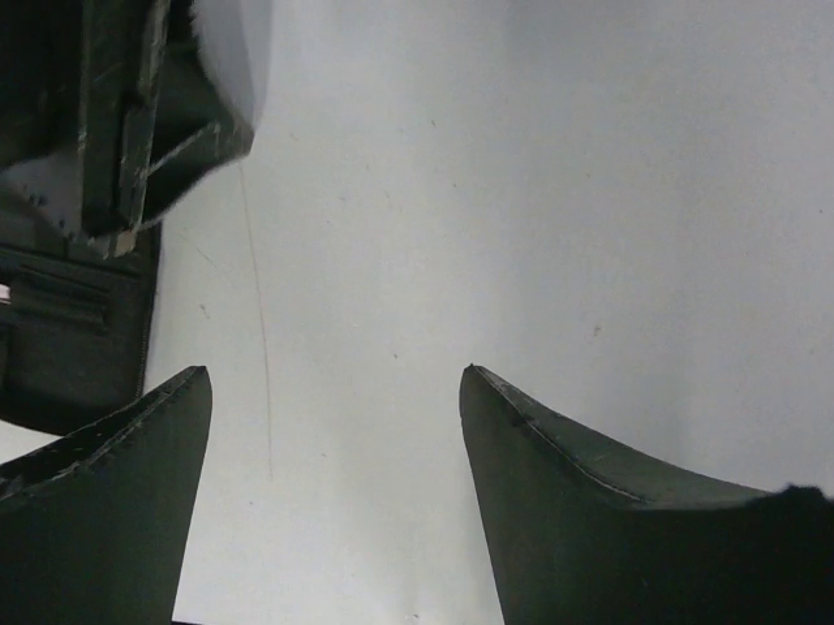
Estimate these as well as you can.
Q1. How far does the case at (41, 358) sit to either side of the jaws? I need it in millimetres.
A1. Probably 156mm left.

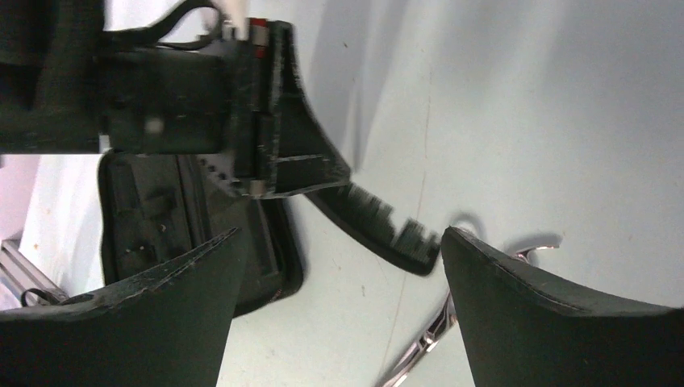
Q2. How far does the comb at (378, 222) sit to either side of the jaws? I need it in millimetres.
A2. Probably 26mm right.

